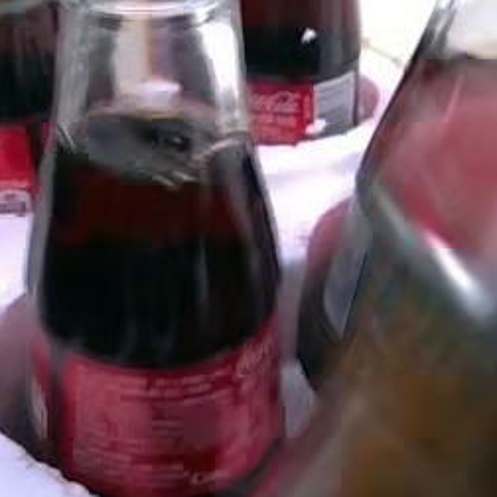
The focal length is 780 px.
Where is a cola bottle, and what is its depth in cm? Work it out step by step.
Pixel: (154, 259)
Edge pixels: (36, 215), (269, 215)
Size in the image = 269 - 36 = 233 px
Real size ≈ 4.2 cm
Distance from the camera = focal length · real size / size in the image = 780 · 4.2 / 233 = 14.1 cm
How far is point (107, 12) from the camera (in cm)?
11.6
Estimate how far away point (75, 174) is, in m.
0.130
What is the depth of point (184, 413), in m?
0.141
